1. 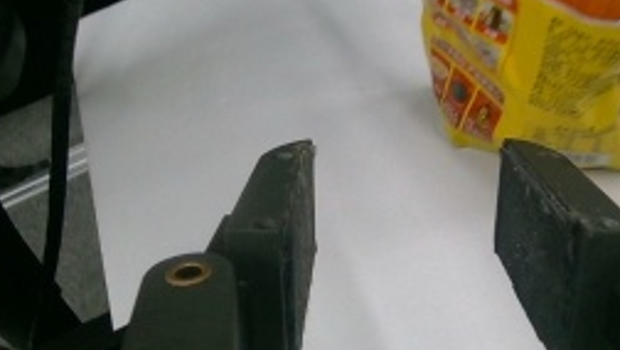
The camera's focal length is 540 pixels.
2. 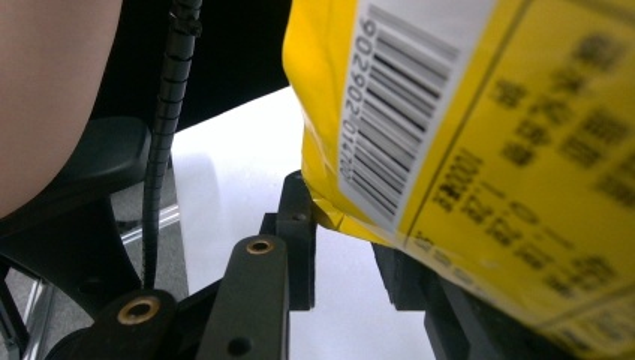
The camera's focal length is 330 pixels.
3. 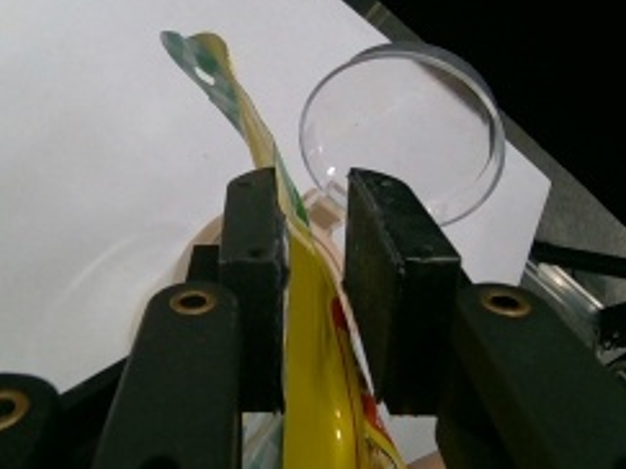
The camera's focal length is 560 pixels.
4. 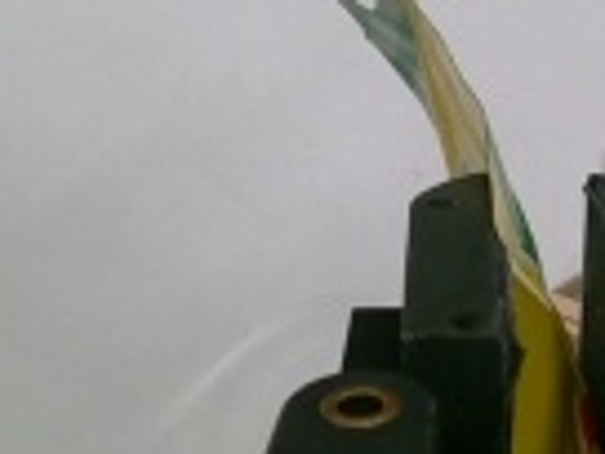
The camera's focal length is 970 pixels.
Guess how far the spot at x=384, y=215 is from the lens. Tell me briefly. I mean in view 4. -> Looks like 34.4 centimetres.
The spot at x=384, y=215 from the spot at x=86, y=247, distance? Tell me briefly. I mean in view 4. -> ~10.1 centimetres
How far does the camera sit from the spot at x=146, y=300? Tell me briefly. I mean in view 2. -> 6.3 centimetres from the camera.
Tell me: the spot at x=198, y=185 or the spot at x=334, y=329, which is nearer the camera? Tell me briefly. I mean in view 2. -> Looks like the spot at x=334, y=329.
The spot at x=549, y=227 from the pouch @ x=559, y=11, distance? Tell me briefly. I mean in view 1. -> Roughly 11.2 centimetres in a straight line.
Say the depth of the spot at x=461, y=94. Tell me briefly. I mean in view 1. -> 23.6 centimetres or so.
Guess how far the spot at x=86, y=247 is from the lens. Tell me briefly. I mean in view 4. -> Approximately 31.2 centimetres.
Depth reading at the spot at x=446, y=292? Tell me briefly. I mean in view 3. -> Around 8.2 centimetres.
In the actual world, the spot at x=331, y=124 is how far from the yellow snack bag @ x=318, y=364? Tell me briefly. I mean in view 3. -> They're about 14.8 centimetres apart.
